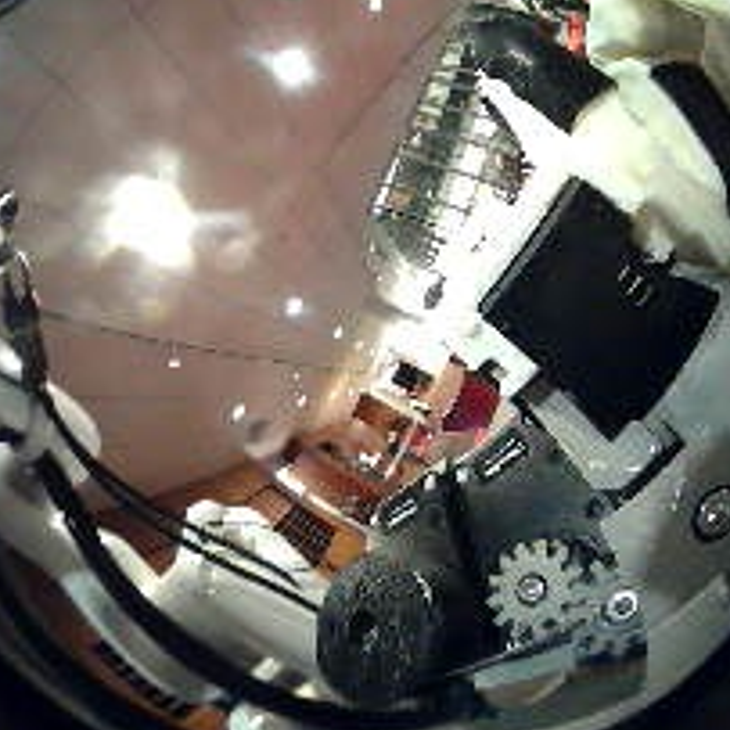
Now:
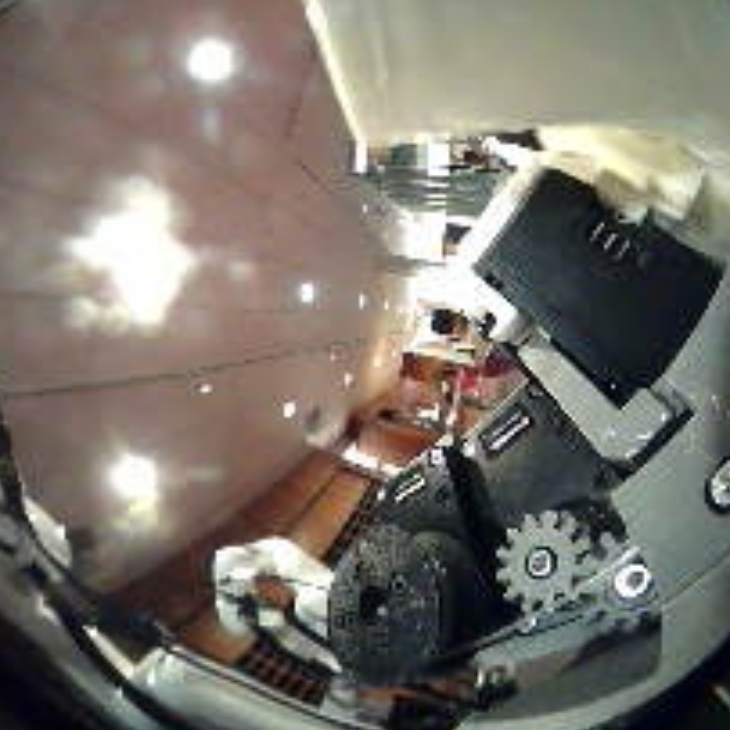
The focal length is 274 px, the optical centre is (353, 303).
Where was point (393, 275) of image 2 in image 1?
[375, 316]
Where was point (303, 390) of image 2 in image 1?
[259, 398]
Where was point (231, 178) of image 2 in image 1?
[266, 179]
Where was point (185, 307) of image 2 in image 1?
[181, 280]
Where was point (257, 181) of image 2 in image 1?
[286, 190]
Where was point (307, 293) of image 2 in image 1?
[294, 307]
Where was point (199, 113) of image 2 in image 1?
[260, 111]
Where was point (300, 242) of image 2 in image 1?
[303, 259]
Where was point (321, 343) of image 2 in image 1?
[290, 359]
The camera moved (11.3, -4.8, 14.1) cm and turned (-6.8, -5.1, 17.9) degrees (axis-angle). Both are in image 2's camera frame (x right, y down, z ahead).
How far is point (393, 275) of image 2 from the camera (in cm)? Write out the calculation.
In image 1: (375, 316)
Lens distortion: small
Corrected for the turn = (375, 316) rotated by (6.8, 5.1, -17.9) degrees = (397, 273)
Shift in x = 397 - 393 = 4 px, too small to triangulate
Depth: about 644.2 cm
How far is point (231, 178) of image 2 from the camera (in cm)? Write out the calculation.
In image 1: (266, 179)
Lens distortion: too large to triangulate
Depth: about 231.3 cm
